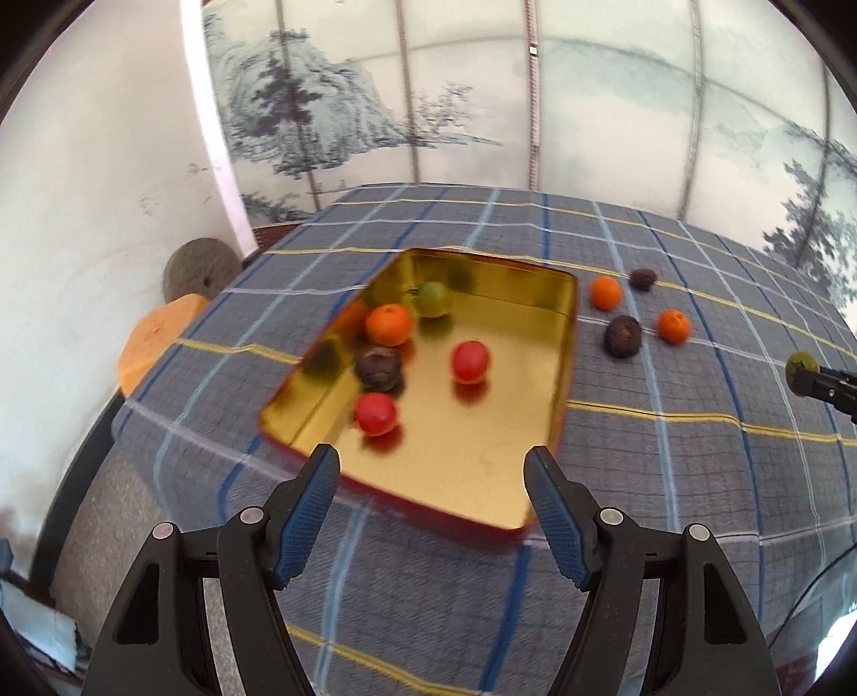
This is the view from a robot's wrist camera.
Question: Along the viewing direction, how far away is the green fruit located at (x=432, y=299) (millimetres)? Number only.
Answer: 296

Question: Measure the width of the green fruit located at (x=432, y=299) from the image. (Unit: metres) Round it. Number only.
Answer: 0.04

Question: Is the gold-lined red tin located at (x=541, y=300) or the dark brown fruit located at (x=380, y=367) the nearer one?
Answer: dark brown fruit

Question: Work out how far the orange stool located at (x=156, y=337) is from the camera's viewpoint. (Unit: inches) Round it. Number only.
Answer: 25

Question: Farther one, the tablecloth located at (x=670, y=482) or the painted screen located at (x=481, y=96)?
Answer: painted screen

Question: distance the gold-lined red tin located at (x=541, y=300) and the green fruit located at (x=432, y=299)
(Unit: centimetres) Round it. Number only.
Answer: 11

